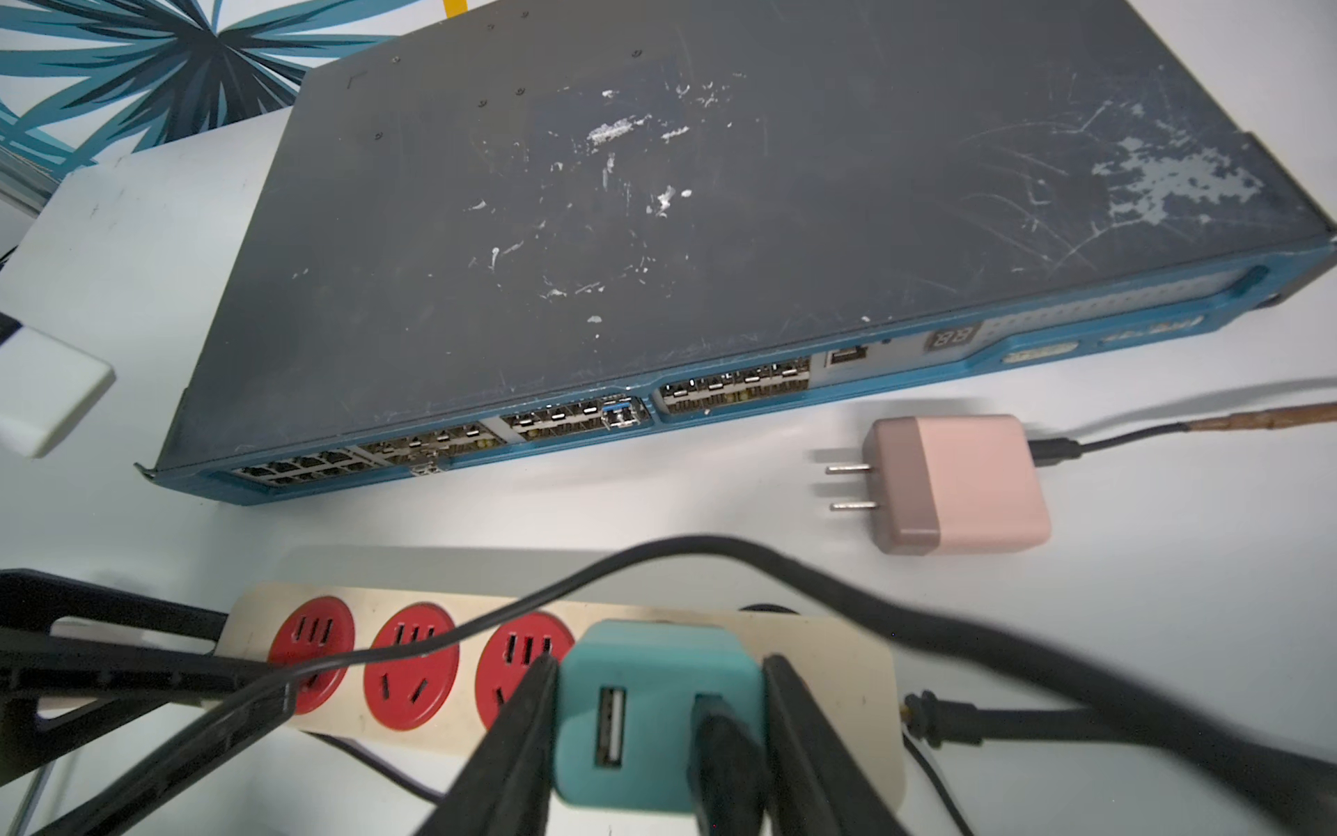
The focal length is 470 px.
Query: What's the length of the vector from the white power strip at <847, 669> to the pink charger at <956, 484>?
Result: 6.4 cm
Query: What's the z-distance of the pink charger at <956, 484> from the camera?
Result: 14.9 cm
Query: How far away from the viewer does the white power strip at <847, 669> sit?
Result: 13.3 cm
